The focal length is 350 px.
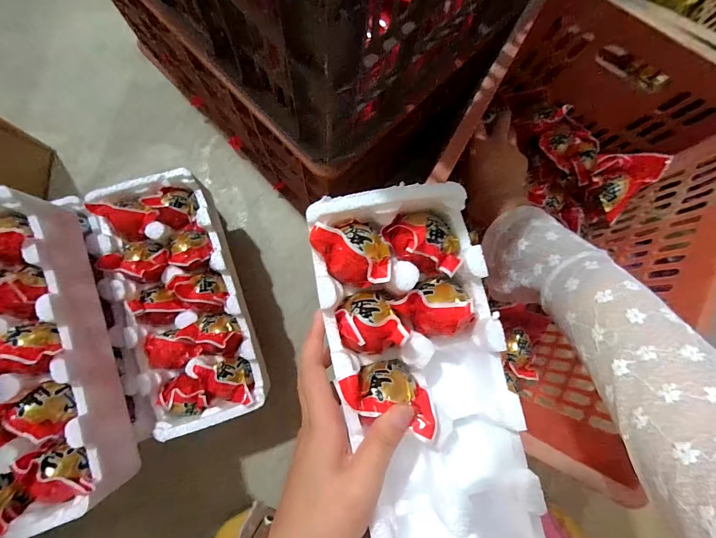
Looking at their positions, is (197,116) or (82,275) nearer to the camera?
(82,275)

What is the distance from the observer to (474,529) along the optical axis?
0.28 m

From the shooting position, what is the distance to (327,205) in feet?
0.79

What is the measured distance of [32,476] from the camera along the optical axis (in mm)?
272

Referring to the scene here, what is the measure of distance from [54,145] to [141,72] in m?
0.18

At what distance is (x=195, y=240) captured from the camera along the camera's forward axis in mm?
411

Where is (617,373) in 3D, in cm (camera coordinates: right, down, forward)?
(18.6, 7.5, 24.9)

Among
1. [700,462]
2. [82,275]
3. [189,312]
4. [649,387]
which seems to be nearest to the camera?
[700,462]

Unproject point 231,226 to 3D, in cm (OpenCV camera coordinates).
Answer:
(-20.4, -6.8, 55.9)

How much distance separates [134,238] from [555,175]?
615 mm

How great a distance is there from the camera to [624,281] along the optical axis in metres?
0.28

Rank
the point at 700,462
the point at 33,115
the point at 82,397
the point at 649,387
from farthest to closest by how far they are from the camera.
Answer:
the point at 33,115
the point at 82,397
the point at 649,387
the point at 700,462

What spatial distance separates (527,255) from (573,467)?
0.20 metres

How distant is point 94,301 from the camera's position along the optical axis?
0.35 m

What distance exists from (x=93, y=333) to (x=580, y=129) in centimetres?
67.1

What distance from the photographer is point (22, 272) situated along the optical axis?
31.6cm

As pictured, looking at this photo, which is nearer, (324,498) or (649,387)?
(324,498)

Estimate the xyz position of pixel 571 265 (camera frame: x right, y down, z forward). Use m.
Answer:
(0.193, -0.003, 0.314)

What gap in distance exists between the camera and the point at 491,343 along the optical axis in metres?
0.24

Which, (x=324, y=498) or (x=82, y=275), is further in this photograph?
(x=82, y=275)

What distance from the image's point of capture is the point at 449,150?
335mm

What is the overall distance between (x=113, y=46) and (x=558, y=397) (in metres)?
0.86

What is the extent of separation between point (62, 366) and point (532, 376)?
555mm
